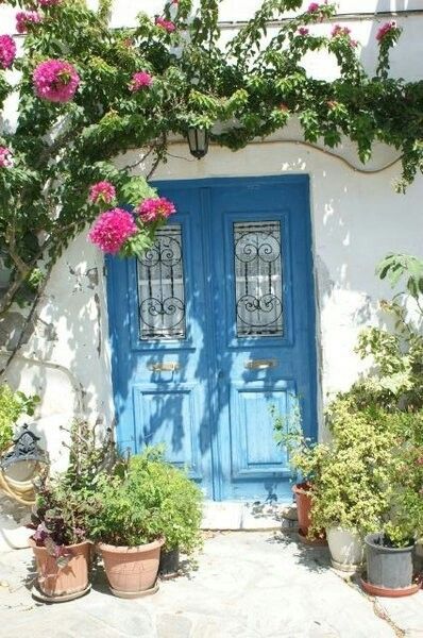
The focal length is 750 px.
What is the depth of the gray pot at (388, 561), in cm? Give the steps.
Edge pixels: (382, 534), (382, 588)
Real size ≈ 31.4 cm
Apparent size = 588 − 534 = 54 px
Distance = focal length × real size ÷ apparent size = 750 × 31.4 ÷ 54 = 436.1 cm
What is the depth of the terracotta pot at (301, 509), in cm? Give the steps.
Edge pixels: (300, 483), (307, 535)
Real size ≈ 35.6 cm
Apparent size = √((307 − 300)² + (535 − 483)²) = 52 px
Distance = focal length × real size ÷ apparent size = 750 × 35.6 ÷ 52 = 513.5 cm
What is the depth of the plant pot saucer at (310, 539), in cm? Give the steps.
Edge pixels: (297, 536), (326, 542)
Real size ≈ 20.2 cm
Apparent size = √((326 − 297)² + (542 − 536)²) = 30 px
Distance = focal length × real size ÷ apparent size = 750 × 20.2 ÷ 30 = 505.0 cm
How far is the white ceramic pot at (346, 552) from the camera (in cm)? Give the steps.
Edge pixels: (344, 528), (344, 572)
Real size ≈ 27.7 cm
Apparent size = 572 − 528 = 44 px
Distance = focal length × real size ÷ apparent size = 750 × 27.7 ÷ 44 = 472.2 cm
